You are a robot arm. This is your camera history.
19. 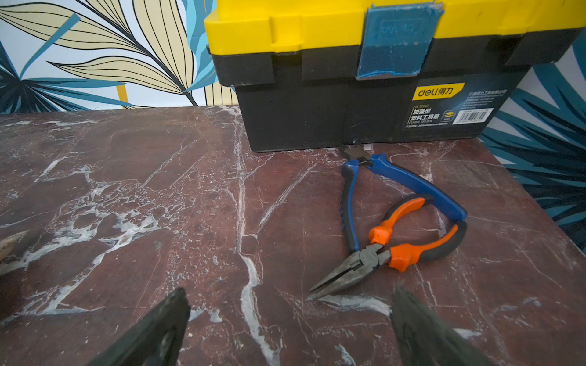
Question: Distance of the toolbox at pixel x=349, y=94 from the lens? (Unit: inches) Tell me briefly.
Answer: 9.4 inches.

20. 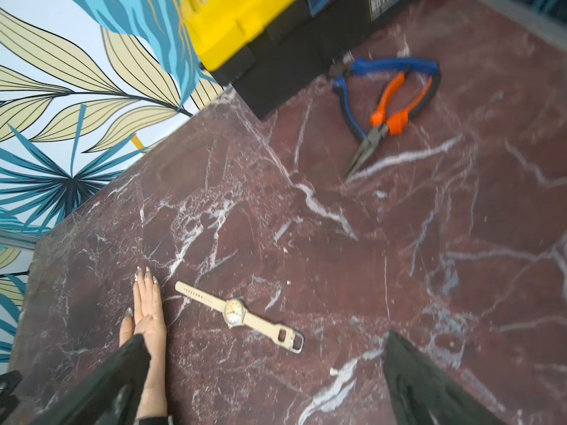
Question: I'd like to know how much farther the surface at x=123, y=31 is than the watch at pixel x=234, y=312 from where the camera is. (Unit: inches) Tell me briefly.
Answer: 2.9 inches farther.

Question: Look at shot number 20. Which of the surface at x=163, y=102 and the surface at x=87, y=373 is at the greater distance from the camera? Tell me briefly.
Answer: The surface at x=163, y=102.

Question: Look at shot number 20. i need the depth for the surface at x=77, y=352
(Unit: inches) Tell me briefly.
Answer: Approximately 17.2 inches.

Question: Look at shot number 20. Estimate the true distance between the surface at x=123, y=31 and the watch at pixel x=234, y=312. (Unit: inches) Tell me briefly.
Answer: About 19.3 inches apart.

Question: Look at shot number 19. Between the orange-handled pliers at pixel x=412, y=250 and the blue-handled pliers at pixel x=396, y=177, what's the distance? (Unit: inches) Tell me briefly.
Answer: Best guess: 3.6 inches.

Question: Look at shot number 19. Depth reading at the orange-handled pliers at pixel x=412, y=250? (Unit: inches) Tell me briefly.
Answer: About 7.0 inches from the camera.

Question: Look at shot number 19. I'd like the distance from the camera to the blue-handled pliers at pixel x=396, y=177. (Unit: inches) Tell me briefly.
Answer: It's 9.6 inches away.

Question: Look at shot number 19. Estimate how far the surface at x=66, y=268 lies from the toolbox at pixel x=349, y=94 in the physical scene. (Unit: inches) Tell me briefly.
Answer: Looks like 13.6 inches.

